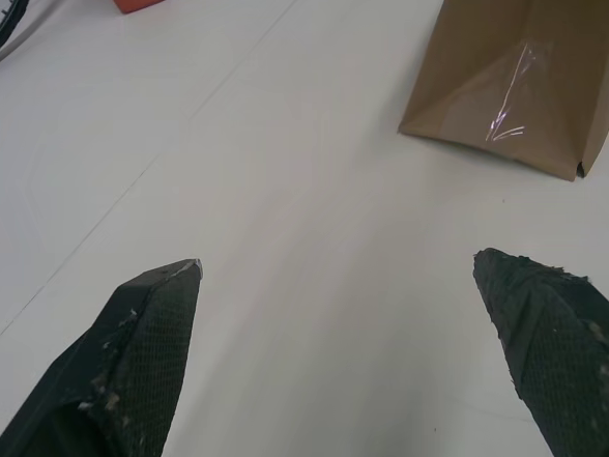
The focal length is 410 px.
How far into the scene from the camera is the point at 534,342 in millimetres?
75

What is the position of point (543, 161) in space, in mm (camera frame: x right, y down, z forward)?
(137, -39, 230)

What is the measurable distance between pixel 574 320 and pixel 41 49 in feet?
1.63

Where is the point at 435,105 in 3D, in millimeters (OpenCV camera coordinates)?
(82, -77, 256)

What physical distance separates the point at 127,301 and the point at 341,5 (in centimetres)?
35.9

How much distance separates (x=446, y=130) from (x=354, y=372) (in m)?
0.16

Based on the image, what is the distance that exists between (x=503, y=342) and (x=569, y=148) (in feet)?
0.61

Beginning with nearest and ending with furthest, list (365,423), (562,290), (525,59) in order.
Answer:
(562,290) → (365,423) → (525,59)

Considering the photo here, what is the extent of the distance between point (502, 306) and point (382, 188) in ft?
0.54

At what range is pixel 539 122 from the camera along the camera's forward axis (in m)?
0.23

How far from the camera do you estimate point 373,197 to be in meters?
0.24

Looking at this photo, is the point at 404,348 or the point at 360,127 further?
the point at 360,127

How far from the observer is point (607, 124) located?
224 mm

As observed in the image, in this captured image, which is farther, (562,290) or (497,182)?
(497,182)

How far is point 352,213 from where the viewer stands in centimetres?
24.0

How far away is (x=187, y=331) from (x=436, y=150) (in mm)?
208

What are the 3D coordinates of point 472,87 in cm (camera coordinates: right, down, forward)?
(10.1, -8.5, 24.5)

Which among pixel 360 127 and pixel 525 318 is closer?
pixel 525 318

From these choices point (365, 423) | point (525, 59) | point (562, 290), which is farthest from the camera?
point (525, 59)

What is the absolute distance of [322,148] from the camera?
0.27 m

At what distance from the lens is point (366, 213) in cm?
23.8

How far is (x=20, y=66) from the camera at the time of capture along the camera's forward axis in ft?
1.31

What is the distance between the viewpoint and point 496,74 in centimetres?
23.6
